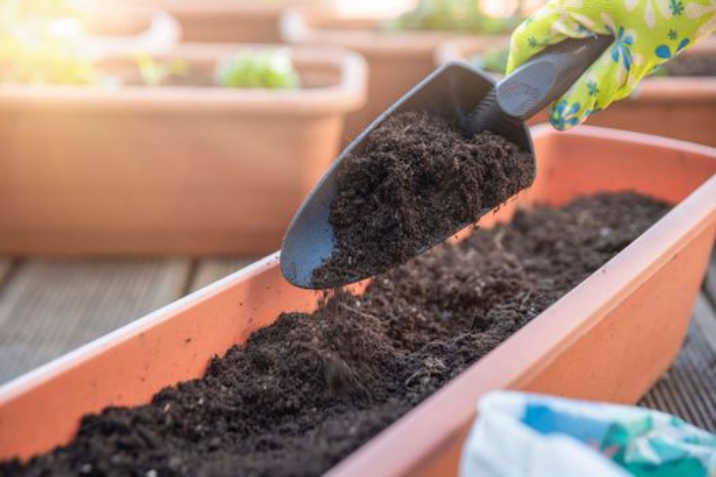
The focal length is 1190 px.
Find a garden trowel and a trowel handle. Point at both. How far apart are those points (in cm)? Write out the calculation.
Garden trowel: at (456, 106), depth ≈ 78.6 cm
Trowel handle: at (548, 75), depth ≈ 73.4 cm
Offset in the image plane ≈ 5.5 cm
Depth offset = 78.6 - 73.4 = 5.2 cm
Distance = √(offset in the image plane² + depth offset²) = √(5.5² + 5.2²) = 7.6 cm
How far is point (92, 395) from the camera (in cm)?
66.4
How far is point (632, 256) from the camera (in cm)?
72.6
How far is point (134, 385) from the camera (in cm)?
68.2
